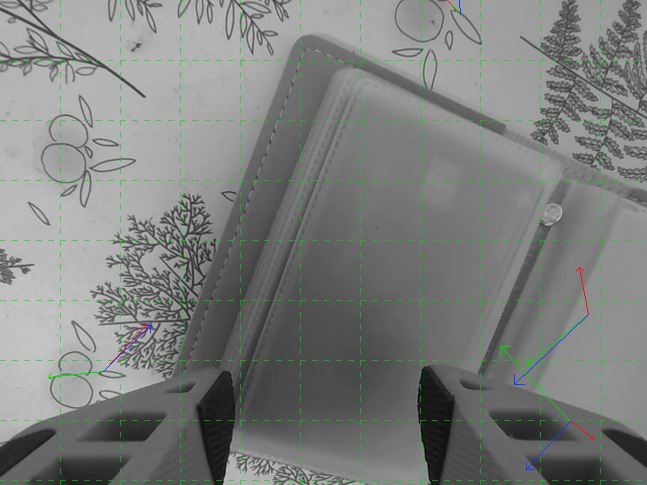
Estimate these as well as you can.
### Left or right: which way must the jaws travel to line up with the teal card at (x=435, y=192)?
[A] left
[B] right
[B] right

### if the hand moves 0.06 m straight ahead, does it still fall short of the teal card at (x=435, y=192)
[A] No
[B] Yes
[A] No

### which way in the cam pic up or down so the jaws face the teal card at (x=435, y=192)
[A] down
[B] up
[B] up

